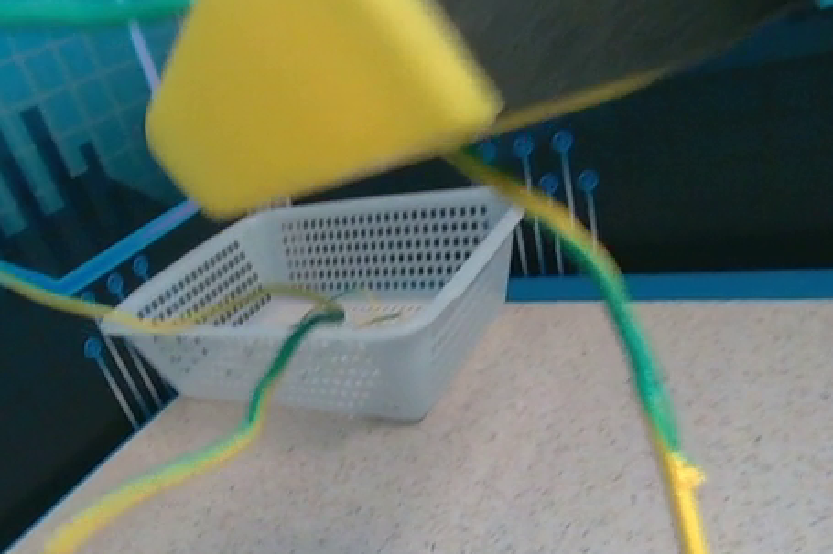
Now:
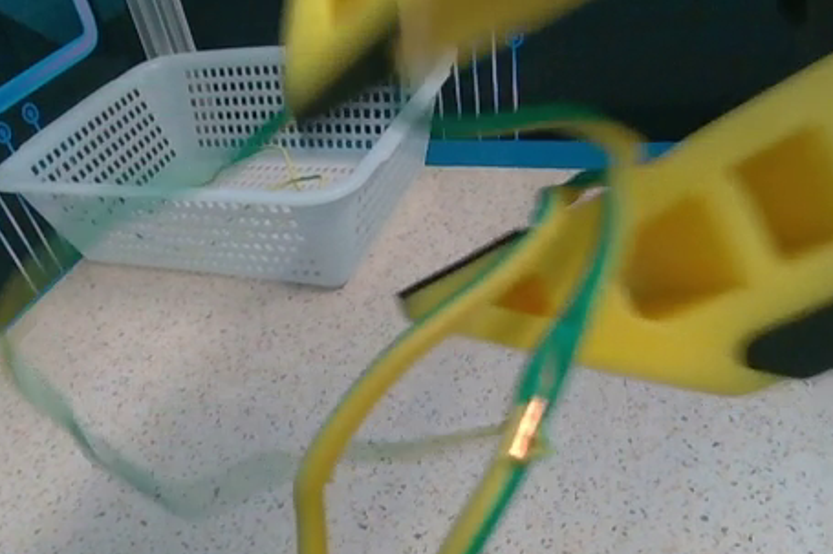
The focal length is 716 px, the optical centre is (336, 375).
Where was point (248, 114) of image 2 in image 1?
[337, 260]
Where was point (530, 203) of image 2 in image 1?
[611, 336]
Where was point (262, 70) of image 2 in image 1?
[350, 220]
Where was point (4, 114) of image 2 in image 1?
[118, 267]
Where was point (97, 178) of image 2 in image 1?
[197, 321]
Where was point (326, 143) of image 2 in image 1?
[409, 285]
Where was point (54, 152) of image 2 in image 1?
[158, 299]
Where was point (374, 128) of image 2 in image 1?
[454, 268]
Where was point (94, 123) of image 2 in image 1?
[196, 272]
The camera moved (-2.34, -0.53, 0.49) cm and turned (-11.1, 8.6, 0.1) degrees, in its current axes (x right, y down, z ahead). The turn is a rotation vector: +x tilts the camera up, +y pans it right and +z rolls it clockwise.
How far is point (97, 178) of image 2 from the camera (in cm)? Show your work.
Match in image 1: (197, 321)
Lens distortion: small
With the camera's turn undone = (197, 321) rotated by (11.1, -8.6, -0.1) degrees = (74, 172)
Parallax in x = 74 − 97 = -23 px
Pixels from centre = 74 − 336 = -262 px
Depth = (focal length × move right − pixels from centre × move ahead) ÷ parallax = (716 × (-2.34) − (-262) × 0.49) ÷ (-23) = (-1675.44 − (-128.38)) ÷ (-23) = -1547.06 ÷ (-23) = 67.3 cm
